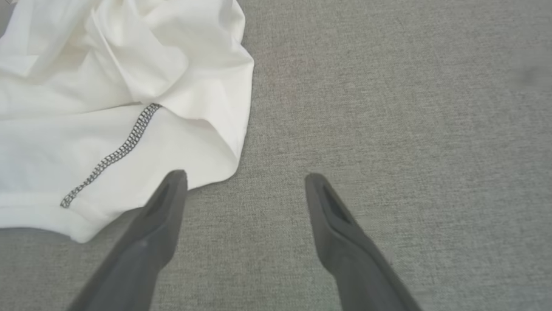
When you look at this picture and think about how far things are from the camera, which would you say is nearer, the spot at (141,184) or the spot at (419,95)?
The spot at (141,184) is nearer.
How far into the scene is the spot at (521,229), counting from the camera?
Roughly 15.3 cm from the viewpoint.
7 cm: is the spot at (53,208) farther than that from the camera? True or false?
true
